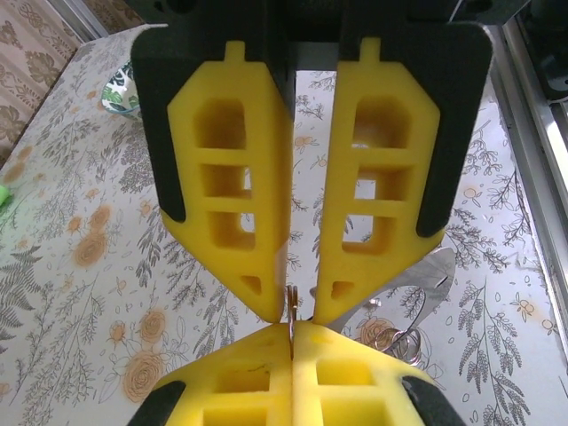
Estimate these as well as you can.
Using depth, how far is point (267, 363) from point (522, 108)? 345 millimetres
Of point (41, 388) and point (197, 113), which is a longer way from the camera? Point (41, 388)
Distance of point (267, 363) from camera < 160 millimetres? Yes
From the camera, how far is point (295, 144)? 371 millimetres
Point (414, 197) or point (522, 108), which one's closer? Point (414, 197)
